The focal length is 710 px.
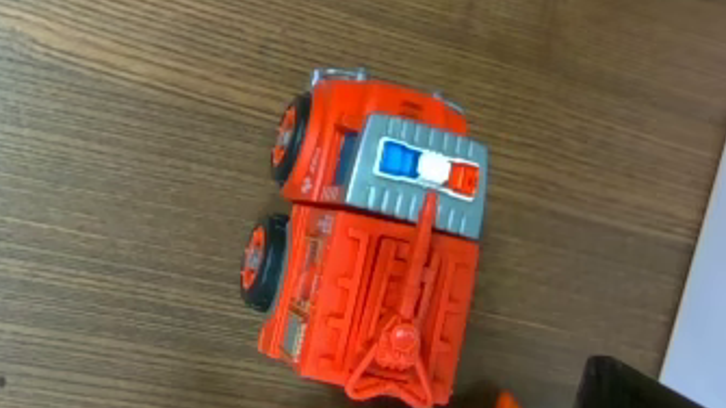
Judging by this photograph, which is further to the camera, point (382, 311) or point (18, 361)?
point (18, 361)

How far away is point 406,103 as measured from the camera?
22.5cm

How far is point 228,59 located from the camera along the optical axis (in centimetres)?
25.2

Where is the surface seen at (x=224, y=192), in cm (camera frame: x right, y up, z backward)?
(-5.1, 0.4, -25.2)

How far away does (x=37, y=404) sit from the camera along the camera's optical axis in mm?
230

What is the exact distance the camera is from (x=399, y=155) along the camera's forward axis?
7.78 inches

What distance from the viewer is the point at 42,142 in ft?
0.756

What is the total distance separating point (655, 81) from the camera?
12.25 inches

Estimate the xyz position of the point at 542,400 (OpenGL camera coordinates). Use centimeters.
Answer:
(6.7, -7.5, -29.2)

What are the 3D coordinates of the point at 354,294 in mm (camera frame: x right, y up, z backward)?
(-3, -24, -194)

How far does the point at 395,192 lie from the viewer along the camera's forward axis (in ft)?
0.651

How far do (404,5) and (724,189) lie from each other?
0.153m

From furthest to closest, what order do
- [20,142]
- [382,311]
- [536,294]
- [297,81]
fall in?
[536,294], [297,81], [20,142], [382,311]

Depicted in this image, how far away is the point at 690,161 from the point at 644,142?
2.2 cm

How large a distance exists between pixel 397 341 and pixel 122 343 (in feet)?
0.341

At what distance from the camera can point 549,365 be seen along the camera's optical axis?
0.963 feet

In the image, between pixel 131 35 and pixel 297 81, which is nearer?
pixel 131 35

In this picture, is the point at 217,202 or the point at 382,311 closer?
the point at 382,311

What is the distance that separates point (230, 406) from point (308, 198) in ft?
0.288

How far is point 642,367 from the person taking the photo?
12.10 inches

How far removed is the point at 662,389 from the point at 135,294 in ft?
0.626

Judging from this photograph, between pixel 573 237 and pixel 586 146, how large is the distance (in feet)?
0.121

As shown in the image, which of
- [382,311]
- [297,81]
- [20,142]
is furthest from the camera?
[297,81]
